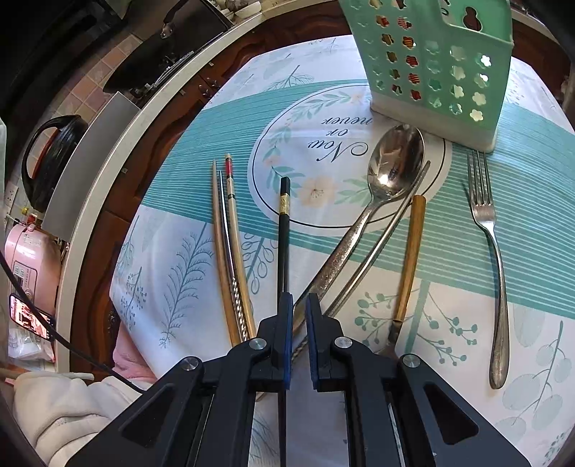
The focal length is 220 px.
In camera coordinates, the spot at column 408, row 358 has a depth of 6 centimeters.
Relative to the camera, the black chopstick at column 283, row 230 sits at a depth of 17 centimeters.
Relative to the camera, the spot at column 172, row 178 sits at a depth of 30 centimeters.
The range from the camera to the spot at column 455, row 320 is 10 centimeters.
Checking the spot at column 273, row 130 against the spot at column 329, row 320, the farther from the camera turns out to be the spot at column 273, row 130.
The additional distance from the camera to the spot at column 165, row 233, beyond the spot at column 337, row 328, is 16 centimeters.
